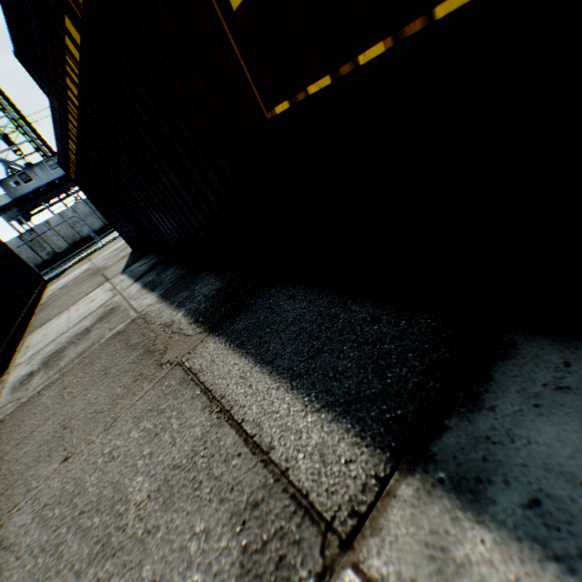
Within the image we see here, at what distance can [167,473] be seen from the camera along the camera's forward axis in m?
1.64

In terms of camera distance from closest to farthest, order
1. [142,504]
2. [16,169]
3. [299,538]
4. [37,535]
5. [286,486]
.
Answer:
[299,538], [286,486], [142,504], [37,535], [16,169]

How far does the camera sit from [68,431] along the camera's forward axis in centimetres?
250

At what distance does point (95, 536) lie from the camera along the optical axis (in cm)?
153

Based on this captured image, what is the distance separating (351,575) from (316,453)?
43 cm

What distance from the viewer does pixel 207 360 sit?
235 centimetres

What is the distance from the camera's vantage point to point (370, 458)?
1.20 metres

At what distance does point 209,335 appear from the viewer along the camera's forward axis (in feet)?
8.76

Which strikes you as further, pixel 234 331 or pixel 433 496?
pixel 234 331

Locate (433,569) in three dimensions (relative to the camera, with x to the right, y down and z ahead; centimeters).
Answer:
(43, 84, 88)

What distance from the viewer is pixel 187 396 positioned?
210cm

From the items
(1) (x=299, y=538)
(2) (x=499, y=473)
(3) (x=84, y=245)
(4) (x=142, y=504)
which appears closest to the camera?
(2) (x=499, y=473)

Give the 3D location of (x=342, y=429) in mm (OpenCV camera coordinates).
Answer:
(240, 648, 1360)

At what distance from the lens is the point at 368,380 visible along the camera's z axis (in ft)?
4.93

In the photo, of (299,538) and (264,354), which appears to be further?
(264,354)

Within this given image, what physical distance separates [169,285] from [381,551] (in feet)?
13.9

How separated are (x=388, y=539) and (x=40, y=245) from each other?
114 feet

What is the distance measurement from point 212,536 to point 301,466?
474mm

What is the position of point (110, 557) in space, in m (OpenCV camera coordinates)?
(-0.87, 1.28, 1.40)

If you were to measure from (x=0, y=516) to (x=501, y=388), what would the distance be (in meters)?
3.23

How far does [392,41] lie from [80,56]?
325 centimetres

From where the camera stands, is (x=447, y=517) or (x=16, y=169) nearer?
(x=447, y=517)

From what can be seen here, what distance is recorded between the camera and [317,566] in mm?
1011
